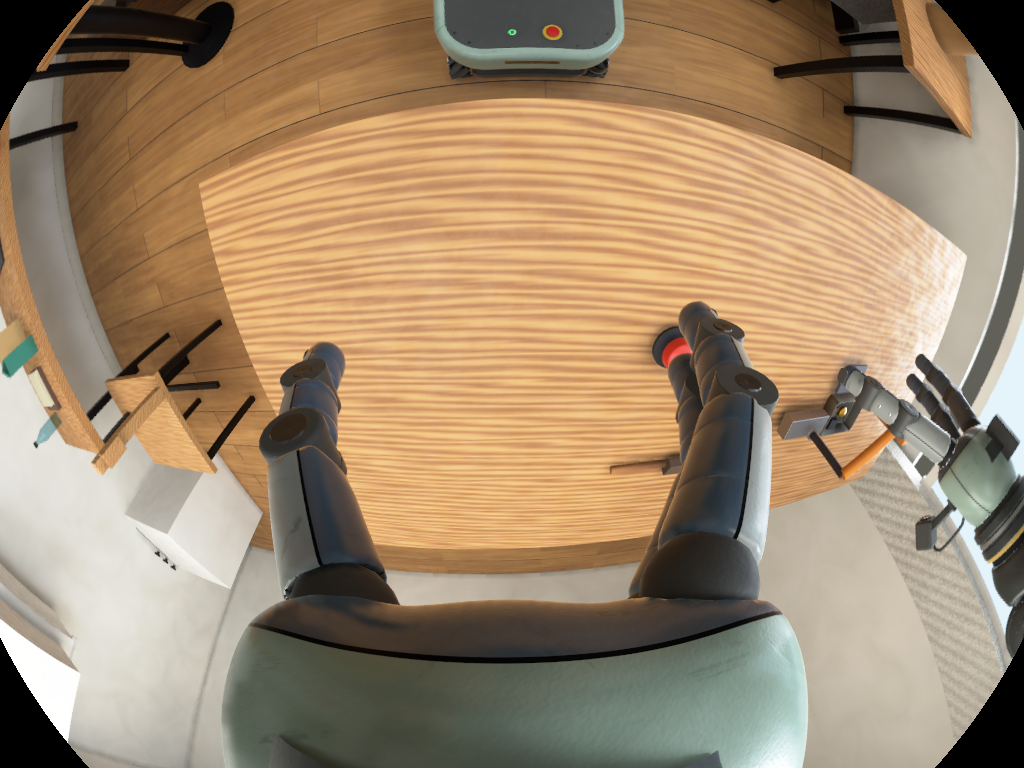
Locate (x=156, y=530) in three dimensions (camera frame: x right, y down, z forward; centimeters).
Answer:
(-218.1, 89.9, 115.3)

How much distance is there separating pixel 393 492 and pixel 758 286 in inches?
29.60

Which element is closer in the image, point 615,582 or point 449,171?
point 449,171

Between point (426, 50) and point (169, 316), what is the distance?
1755 mm

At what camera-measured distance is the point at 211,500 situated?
1.599m

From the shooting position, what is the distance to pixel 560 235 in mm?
378

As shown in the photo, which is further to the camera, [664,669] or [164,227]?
[164,227]

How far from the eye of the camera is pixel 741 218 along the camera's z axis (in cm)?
35.1

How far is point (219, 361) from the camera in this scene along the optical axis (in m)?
1.331

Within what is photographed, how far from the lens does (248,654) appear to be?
0.025 m

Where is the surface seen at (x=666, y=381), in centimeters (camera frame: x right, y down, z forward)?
(24.2, -0.4, 50.3)

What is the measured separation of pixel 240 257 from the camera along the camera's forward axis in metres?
0.364

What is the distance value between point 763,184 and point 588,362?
1.201 ft

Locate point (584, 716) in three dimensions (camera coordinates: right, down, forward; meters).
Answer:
(0.006, 0.028, 0.019)

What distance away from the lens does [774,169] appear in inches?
11.96

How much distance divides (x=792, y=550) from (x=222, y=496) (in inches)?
144.84

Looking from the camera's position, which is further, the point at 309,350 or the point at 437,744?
the point at 309,350

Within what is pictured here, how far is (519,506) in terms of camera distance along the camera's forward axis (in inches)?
26.76

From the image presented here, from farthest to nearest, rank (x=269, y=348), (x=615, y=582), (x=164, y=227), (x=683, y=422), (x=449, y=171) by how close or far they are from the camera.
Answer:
(x=615, y=582), (x=164, y=227), (x=269, y=348), (x=449, y=171), (x=683, y=422)

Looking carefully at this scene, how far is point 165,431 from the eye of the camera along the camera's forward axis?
3.108ft

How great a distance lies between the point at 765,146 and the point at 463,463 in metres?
0.692

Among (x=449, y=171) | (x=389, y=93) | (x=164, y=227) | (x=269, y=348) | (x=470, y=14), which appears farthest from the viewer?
(x=164, y=227)

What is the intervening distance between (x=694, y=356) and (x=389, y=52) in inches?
50.60
